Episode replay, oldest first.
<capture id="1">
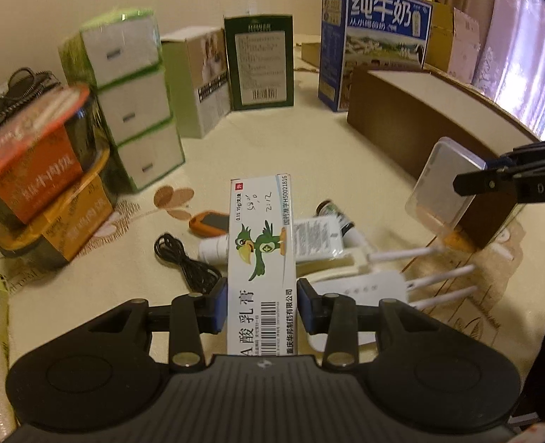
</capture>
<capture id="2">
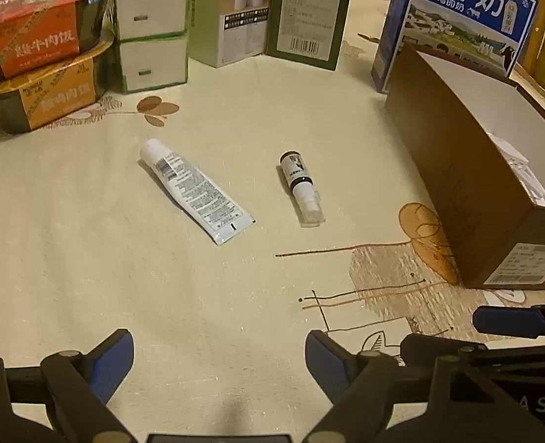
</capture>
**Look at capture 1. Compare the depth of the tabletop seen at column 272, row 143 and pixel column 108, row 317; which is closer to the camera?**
pixel column 108, row 317

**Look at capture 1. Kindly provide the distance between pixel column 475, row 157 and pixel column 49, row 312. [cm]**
48.0 cm

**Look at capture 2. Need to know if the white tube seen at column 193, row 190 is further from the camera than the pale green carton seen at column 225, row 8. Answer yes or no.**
no

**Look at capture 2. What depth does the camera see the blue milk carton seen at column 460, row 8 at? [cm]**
45.0 cm

